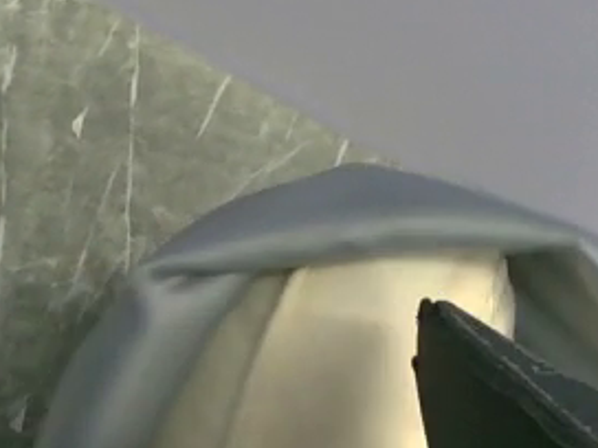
<question>The point at <392, 236> — depth? A rough figure will do.</question>
<answer>about 18 cm</answer>
<question>The point at <513, 427> — depth? A rough figure will do.</question>
<answer>about 10 cm</answer>
<question>The point at <62, 203> — depth? A rough figure will do.</question>
<answer>about 55 cm</answer>
<question>The point at <58, 196> — depth? A rough figure will do.</question>
<answer>about 55 cm</answer>
<question>The point at <45, 310> — depth? A rough figure will do.</question>
<answer>about 54 cm</answer>
<question>The point at <150, 104> — depth? A rough figure will do.</question>
<answer>about 62 cm</answer>
<question>how far the point at <574, 174> from the point at <62, 203>
A rough figure will do.</question>
<answer>about 49 cm</answer>
<question>Find the distance between the point at <574, 174> and the camera. A rough figure will do.</question>
<answer>about 82 cm</answer>
